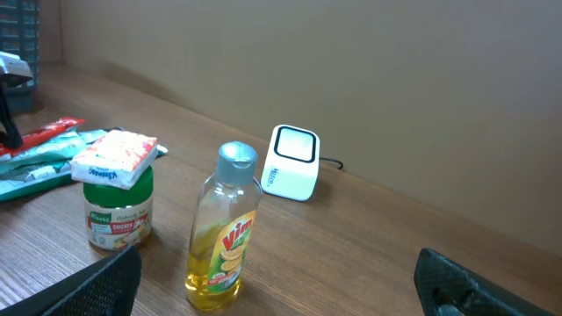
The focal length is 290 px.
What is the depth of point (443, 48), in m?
0.49
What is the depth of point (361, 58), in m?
0.55
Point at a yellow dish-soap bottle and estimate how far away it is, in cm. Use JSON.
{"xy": [231, 190], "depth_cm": 22.6}
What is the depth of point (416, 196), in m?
0.59
